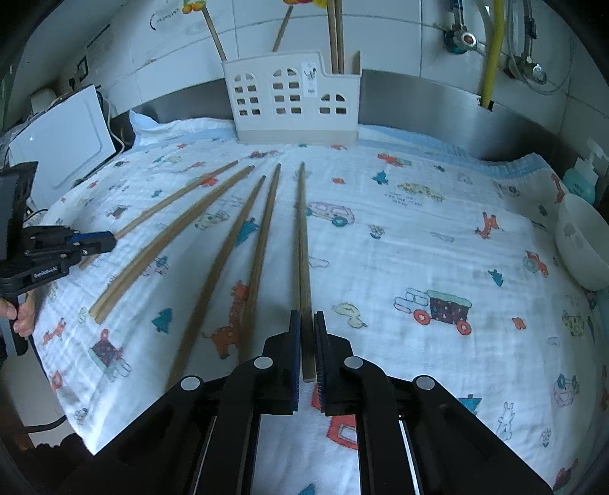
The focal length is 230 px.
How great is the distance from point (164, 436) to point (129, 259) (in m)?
0.192

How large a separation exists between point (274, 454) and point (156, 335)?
0.347 feet

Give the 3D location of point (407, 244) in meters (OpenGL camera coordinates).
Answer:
(0.081, 0.012, -0.171)

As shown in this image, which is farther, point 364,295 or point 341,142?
point 341,142

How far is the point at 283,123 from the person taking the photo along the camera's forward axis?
11.55 inches

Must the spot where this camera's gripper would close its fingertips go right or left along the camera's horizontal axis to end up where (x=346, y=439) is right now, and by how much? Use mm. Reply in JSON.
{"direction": "right", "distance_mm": 20}

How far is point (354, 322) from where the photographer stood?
133 millimetres

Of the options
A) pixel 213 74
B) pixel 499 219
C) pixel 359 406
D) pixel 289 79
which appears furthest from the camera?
pixel 213 74

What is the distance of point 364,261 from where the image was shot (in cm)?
16.3

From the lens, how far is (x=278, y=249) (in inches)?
6.88

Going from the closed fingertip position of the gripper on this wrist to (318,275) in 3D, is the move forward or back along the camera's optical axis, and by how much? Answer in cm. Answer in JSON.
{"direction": "forward", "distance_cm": 2.8}

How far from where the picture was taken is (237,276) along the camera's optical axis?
15.9 cm

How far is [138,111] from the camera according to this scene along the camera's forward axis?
0.420 m

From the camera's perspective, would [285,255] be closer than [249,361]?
No

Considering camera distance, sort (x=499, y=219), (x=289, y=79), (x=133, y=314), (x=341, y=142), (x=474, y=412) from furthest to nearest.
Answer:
(x=341, y=142) → (x=289, y=79) → (x=499, y=219) → (x=133, y=314) → (x=474, y=412)

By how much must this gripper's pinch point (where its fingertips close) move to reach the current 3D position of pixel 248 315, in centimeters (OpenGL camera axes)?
(-3.5, 0.2, -1.0)

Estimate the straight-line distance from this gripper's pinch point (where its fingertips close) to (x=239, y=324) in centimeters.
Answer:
4.0

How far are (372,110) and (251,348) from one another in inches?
15.29

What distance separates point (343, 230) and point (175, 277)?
0.137m

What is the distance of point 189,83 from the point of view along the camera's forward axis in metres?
0.365

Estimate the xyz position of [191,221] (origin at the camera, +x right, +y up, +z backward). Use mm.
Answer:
(-108, 36, -206)

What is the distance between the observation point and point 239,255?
0.565ft

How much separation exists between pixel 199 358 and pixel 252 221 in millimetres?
119

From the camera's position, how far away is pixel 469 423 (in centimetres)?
4.1

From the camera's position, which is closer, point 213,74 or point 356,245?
point 356,245

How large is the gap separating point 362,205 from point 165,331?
0.625 feet

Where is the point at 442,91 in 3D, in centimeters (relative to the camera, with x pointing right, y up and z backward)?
(22.1, 26.6, -25.3)
